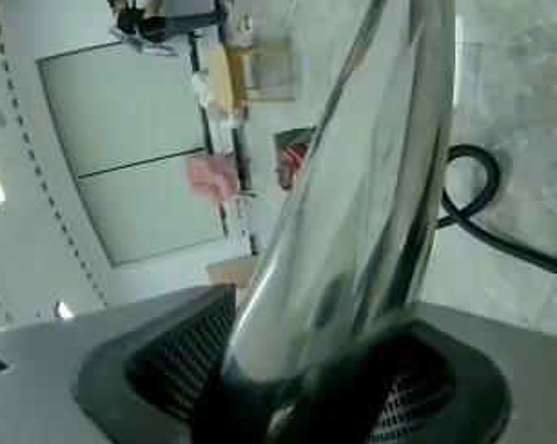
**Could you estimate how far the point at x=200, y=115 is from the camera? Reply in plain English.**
Somewhere near 12.4 feet.

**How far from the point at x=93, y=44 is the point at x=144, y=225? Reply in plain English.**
~9.5 feet

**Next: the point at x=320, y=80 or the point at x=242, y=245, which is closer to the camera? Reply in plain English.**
the point at x=320, y=80

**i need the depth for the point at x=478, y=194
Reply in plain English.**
The camera is 2.5 feet from the point at x=478, y=194.

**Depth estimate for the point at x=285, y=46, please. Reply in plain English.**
Around 5.4 feet.

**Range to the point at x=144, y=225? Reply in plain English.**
Roughly 14.5 feet.

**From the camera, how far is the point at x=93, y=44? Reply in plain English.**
About 8.6 feet from the camera.

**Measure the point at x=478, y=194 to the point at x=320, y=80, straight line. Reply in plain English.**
Roughly 3.5 feet in a straight line.

